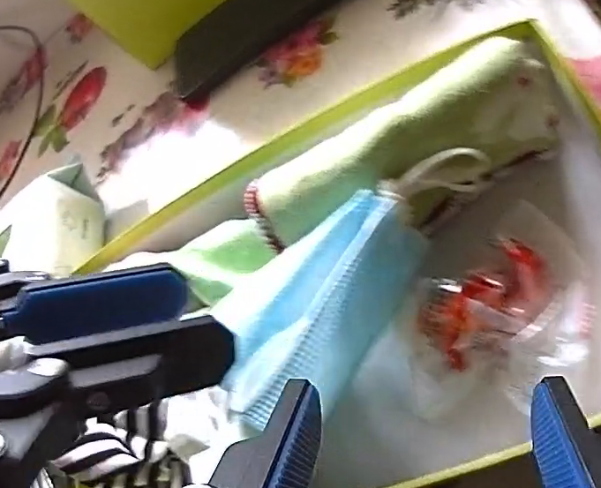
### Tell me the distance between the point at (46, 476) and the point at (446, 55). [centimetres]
27.9cm

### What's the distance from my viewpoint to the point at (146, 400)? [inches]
4.8in

